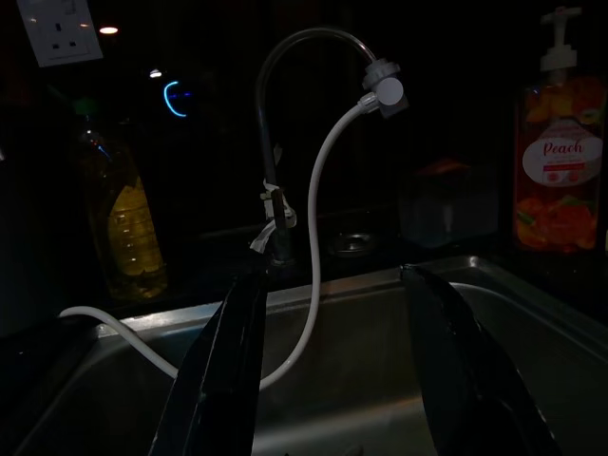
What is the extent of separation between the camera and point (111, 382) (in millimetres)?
428

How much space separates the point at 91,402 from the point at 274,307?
8.76 inches

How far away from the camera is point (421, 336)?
0.090m

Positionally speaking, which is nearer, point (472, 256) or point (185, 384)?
point (185, 384)

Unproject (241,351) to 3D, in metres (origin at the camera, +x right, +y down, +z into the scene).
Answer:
(-0.011, 0.025, 0.072)

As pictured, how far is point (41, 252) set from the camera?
1.494 ft

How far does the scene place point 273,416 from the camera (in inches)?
19.93

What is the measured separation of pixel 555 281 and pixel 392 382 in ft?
0.799

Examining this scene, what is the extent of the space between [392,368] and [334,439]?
0.120 meters

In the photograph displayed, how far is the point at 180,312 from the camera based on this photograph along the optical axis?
1.580 feet

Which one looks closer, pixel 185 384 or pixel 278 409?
pixel 185 384

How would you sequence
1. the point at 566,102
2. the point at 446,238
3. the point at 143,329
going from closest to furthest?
1. the point at 566,102
2. the point at 143,329
3. the point at 446,238

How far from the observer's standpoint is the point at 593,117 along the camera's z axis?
16.02 inches

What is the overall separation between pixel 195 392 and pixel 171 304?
45.5 cm

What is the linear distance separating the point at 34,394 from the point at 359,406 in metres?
0.377

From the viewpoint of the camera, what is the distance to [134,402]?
1.452ft

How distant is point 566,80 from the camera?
0.415 m

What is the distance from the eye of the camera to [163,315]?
0.479 m

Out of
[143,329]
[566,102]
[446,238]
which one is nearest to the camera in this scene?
[566,102]

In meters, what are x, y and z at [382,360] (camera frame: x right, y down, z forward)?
(0.109, 0.190, 0.514)

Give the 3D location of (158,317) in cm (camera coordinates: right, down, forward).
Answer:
(-18.0, 12.3, 47.8)

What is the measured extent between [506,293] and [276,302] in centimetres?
27.8
